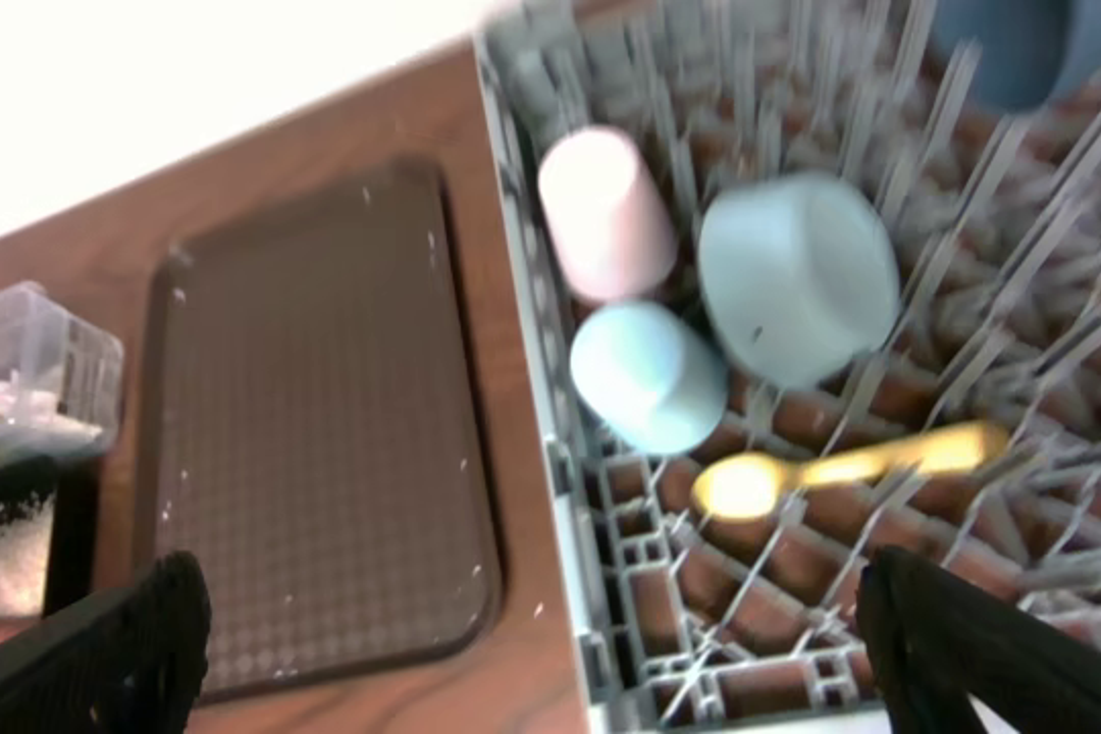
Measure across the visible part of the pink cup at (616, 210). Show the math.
Physical size ≈ 6.3 cm
Edges: (551, 232), (659, 196)
Apparent size = √((659 − 551)² + (232 − 196)²) = 114 px
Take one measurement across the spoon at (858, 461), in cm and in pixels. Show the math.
Physical size ≈ 16.6 cm
Edges: (694, 498), (1002, 429)
Apparent size = √((1002 − 694)² + (498 − 429)²) = 316 px
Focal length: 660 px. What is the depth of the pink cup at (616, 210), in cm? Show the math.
Distance from the camera = focal length × physical size ÷ apparent size = 660 × 6.3 ÷ 114 = 36.5 cm
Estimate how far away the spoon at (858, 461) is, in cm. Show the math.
Distance from the camera = focal length × physical size ÷ apparent size = 660 × 16.6 ÷ 316 = 34.7 cm
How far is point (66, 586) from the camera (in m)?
0.505
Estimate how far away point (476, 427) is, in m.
0.467
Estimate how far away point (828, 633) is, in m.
0.351
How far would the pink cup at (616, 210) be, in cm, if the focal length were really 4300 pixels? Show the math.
Distance from the camera = focal length × physical size ÷ apparent size = 4300 × 6.3 ÷ 114 = 237.6 cm
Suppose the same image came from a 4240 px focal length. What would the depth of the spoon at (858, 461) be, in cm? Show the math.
Distance from the camera = focal length × physical size ÷ apparent size = 4240 × 16.6 ÷ 316 = 222.7 cm
